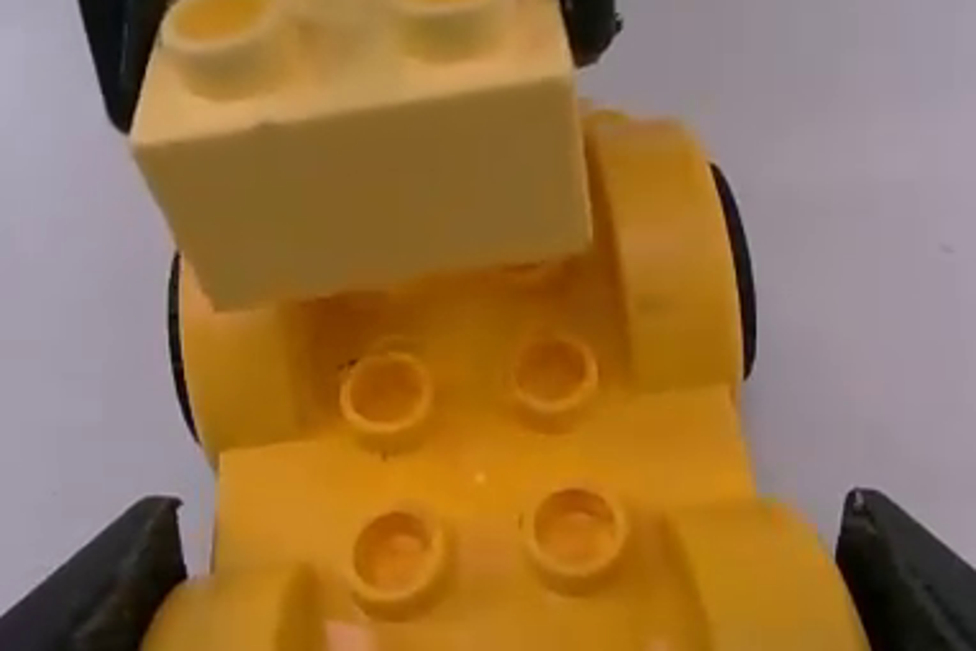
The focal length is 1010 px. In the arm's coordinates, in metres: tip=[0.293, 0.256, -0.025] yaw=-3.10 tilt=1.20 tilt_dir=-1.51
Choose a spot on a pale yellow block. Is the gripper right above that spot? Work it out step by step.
Pale yellow block: pixel (397, 190)
Where the gripper would land: (521, 555)
Error right in the picture ≈ -0.007 m
Error up in the picture ≈ 0.014 m
Picture right, in the arm's axes = (cos(yaw), sin(yaw)) = (cos(-3.10), sin(-3.10)) = (-0.999, -0.042)
Picture up, in the arm's axes = (-sin(yaw), cos(yaw)) = (0.042, -0.999)
Move = error right * picture right + error up * picture up = -0.007 * (-0.999, -0.042) + 0.014 * (0.042, -0.999) = (0.008, -0.014) m
Target = tip + move = (0.293, 0.256) + (0.008, -0.014) = (0.301, 0.242) m
Length of the move = sqrt(0.008^2 + (-0.014)^2) = 0.016 m
Lined up (within 0.02 m)? 0.016 < 0.02, so yes
